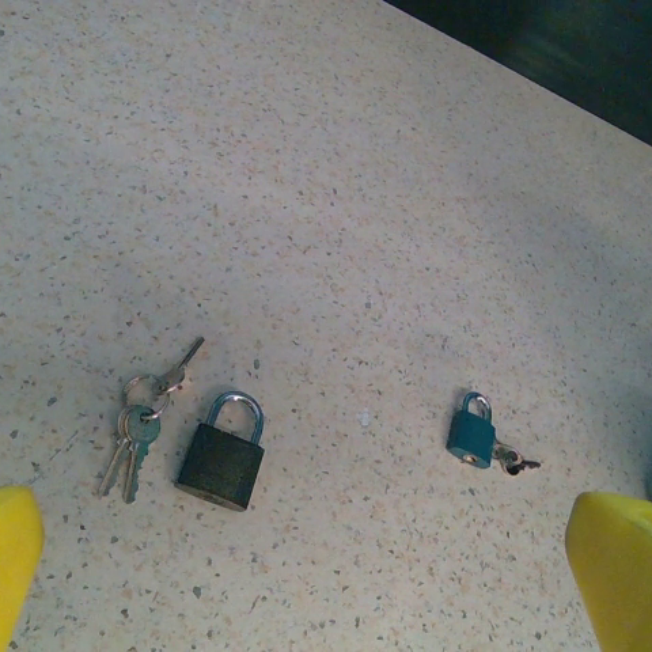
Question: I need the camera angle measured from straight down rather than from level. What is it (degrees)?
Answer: 39 degrees

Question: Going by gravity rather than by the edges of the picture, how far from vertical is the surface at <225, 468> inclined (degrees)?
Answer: 88 degrees

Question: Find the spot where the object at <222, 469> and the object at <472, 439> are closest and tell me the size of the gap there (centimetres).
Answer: 11.3 cm

